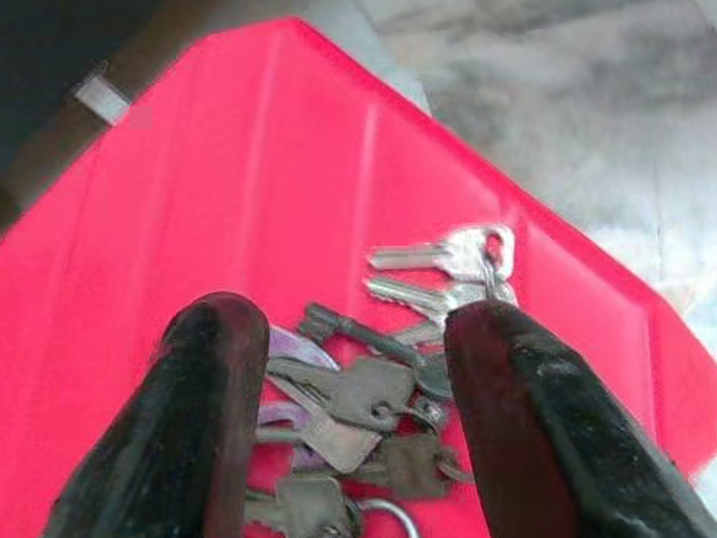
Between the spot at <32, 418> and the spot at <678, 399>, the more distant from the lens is the spot at <32, 418>.
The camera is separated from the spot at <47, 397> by 23.8 cm.
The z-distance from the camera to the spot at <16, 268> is 26.9 cm.
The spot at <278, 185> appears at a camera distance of 23.0 cm.
